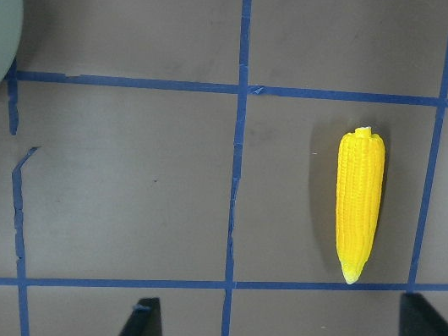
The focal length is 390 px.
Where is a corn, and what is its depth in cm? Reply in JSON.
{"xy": [360, 165], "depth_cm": 42.6}
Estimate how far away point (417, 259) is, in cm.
50.8
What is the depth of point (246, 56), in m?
0.431
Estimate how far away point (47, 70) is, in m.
0.415
